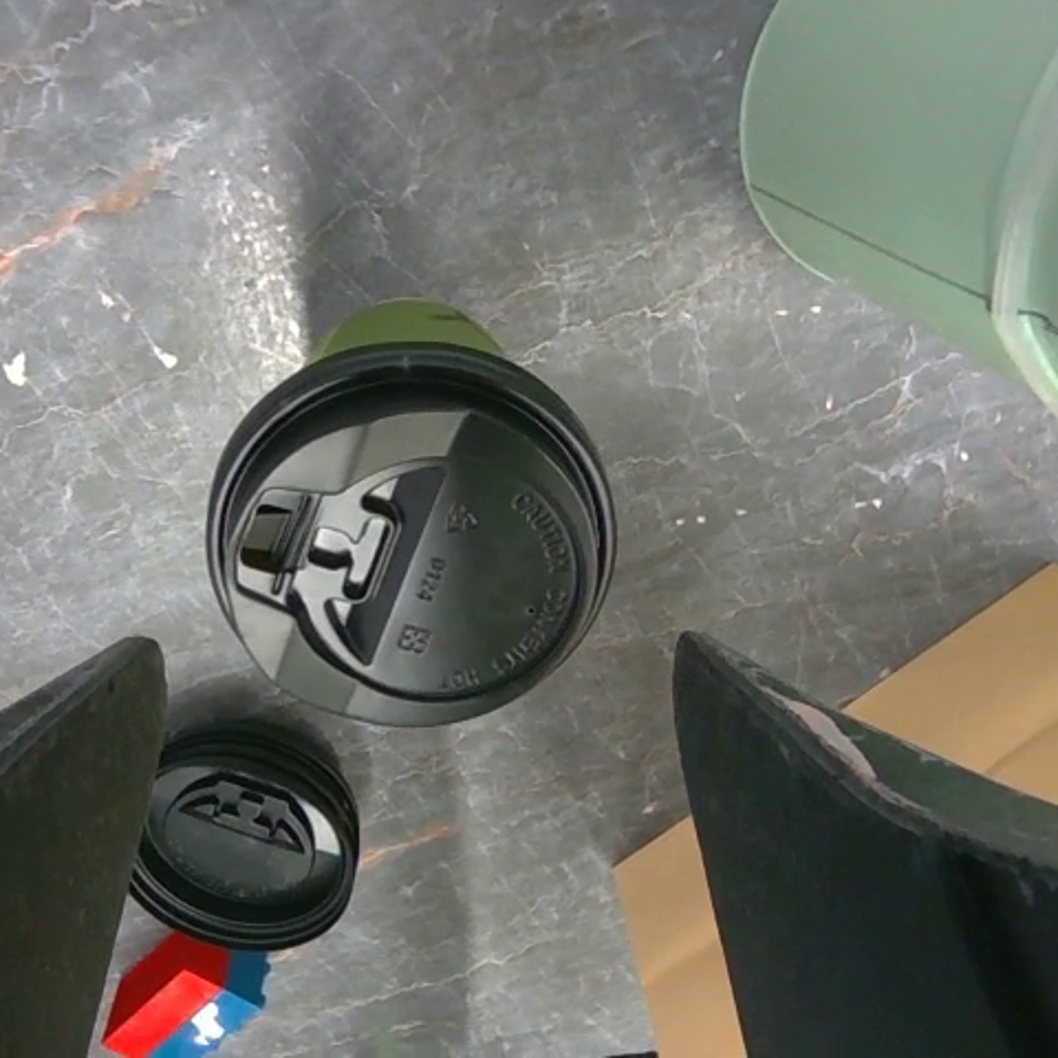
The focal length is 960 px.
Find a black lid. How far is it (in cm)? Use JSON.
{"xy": [408, 490], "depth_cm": 19.1}
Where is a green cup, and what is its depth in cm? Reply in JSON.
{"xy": [940, 111], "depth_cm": 16.9}
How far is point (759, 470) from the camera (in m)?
0.321
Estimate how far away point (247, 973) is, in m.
0.404
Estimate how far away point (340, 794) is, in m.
0.352
